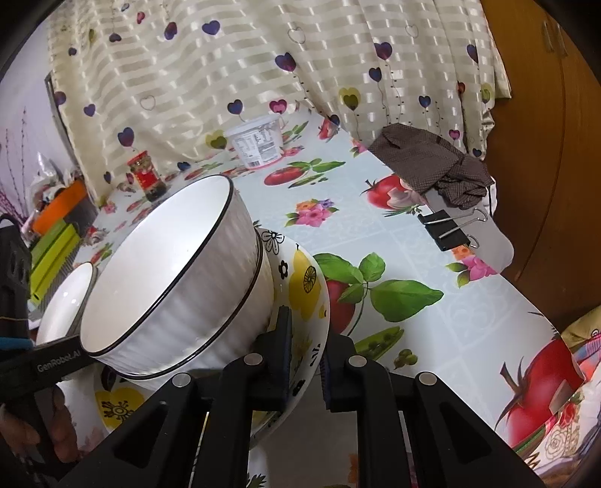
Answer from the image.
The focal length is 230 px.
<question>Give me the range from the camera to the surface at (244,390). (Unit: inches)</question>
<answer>about 2.4 inches</answer>
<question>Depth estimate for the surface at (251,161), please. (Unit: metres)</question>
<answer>about 0.411 metres</answer>
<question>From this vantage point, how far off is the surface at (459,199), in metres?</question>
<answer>about 0.465 metres</answer>
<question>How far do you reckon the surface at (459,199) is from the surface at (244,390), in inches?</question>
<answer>about 23.9 inches</answer>
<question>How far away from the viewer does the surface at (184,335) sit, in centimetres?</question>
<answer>about 7.2 centimetres</answer>
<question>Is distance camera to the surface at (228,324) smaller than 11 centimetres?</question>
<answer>yep</answer>
